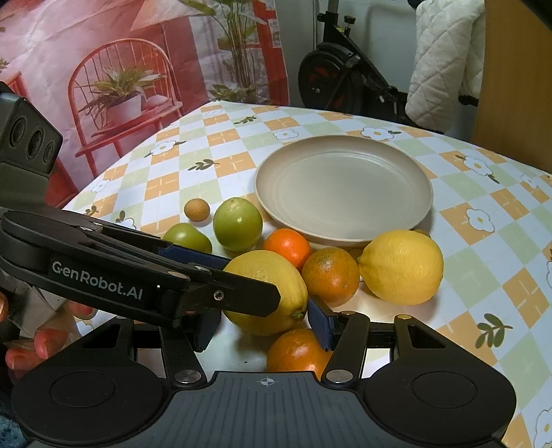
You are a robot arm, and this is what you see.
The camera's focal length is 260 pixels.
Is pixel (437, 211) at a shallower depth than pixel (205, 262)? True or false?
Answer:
false
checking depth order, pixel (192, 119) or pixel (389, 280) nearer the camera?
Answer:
pixel (389, 280)
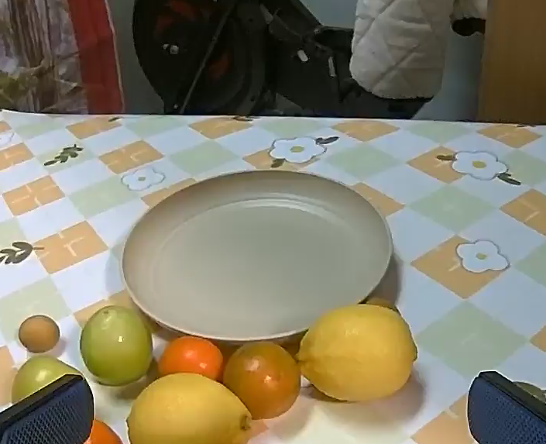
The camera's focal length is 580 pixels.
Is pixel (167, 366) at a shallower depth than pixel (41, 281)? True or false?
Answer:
true
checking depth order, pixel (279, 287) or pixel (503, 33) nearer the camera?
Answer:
pixel (279, 287)
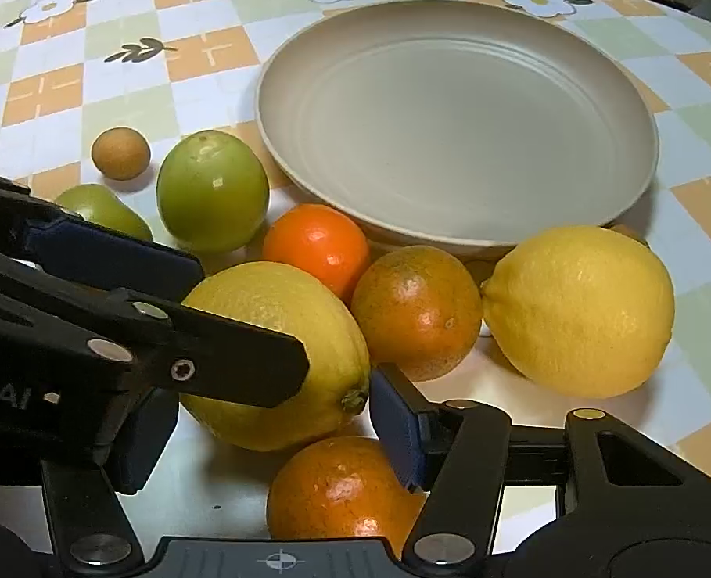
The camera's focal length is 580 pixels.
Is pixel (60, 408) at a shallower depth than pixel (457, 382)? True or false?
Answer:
true
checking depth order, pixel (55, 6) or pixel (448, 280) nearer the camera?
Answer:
pixel (448, 280)
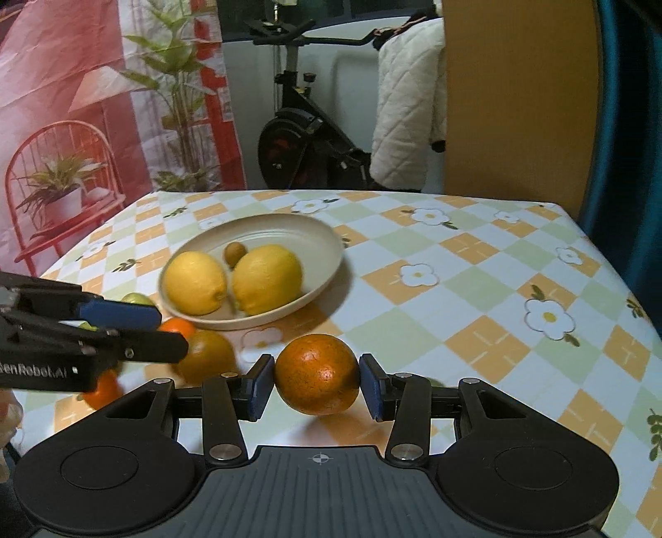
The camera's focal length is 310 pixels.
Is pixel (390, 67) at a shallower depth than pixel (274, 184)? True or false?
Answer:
true
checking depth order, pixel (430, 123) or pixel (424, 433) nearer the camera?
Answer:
pixel (424, 433)
